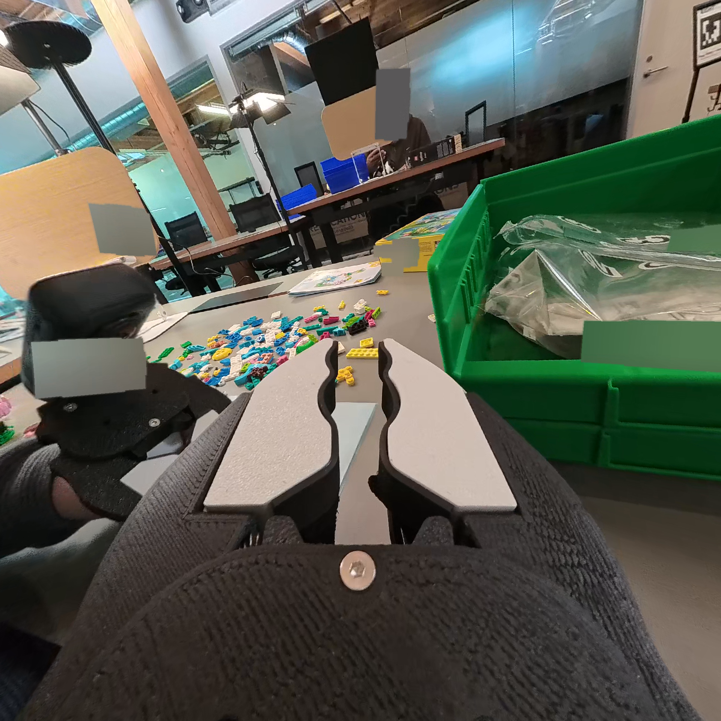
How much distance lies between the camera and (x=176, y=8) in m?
3.00

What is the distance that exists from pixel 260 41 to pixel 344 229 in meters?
2.03

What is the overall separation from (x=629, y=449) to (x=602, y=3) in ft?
14.17

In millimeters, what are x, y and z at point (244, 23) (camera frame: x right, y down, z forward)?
(-1167, -3397, 3046)

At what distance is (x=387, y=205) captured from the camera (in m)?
1.68

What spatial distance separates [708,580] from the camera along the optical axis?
119 millimetres

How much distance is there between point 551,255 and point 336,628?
219 mm

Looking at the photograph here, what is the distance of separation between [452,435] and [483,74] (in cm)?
415.3

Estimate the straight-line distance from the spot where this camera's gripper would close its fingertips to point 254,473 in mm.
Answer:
86

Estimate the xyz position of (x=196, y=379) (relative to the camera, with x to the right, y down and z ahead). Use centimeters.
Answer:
(-11.8, 1.3, 21.8)

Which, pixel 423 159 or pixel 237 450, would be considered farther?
pixel 423 159

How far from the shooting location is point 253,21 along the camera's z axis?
3036 mm

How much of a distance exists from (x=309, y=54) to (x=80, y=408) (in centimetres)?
175.6

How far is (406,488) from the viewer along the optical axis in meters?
0.07

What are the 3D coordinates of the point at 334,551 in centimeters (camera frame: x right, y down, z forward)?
(-0.5, 3.3, 5.2)

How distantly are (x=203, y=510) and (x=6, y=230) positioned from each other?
92.4cm

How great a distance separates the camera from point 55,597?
19.8cm

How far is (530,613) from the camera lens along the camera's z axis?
0.147 feet

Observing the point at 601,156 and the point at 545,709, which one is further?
the point at 601,156

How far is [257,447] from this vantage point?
0.245 feet

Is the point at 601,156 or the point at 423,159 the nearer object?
the point at 601,156

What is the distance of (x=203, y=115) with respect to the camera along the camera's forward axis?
3.85 metres

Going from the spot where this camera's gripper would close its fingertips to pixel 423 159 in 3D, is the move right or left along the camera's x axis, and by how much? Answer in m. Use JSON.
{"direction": "right", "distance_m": 0.331}

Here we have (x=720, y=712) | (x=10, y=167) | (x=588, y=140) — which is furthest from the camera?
(x=10, y=167)

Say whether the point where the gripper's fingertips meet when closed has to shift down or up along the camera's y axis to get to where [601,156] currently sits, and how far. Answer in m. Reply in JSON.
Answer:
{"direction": "up", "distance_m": 0.182}

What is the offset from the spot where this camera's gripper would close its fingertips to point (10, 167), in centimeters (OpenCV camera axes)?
(-519.4, -285.0, 434.3)

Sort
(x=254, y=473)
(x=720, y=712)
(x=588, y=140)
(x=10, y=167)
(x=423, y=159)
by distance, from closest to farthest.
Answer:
(x=254, y=473), (x=720, y=712), (x=423, y=159), (x=588, y=140), (x=10, y=167)
